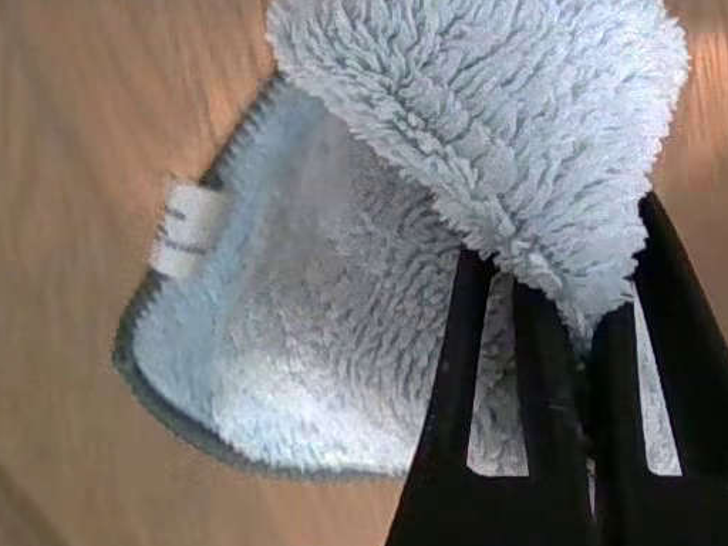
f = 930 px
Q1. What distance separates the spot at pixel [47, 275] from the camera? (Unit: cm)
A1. Looks like 44.0cm.

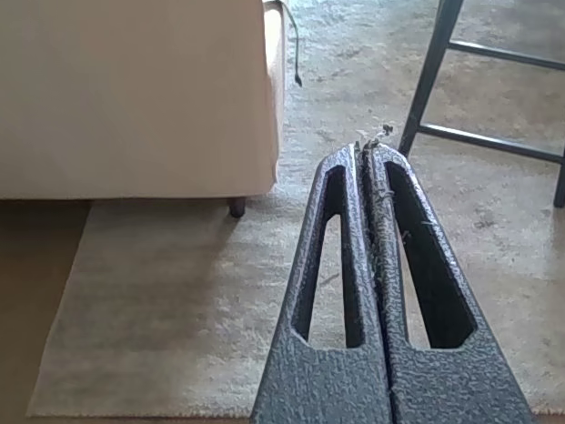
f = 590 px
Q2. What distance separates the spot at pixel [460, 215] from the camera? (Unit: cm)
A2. Looks like 129.3cm.

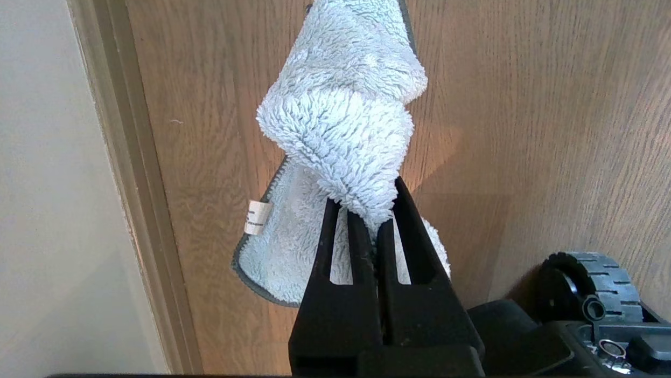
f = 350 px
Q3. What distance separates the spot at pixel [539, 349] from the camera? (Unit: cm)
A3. Looks like 35.9cm.

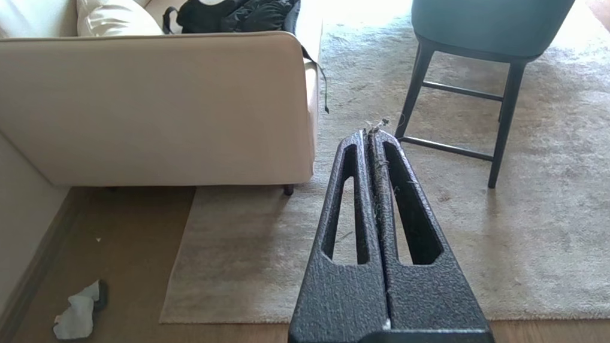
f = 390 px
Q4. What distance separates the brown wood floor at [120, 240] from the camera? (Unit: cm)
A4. Looks like 134.2cm.

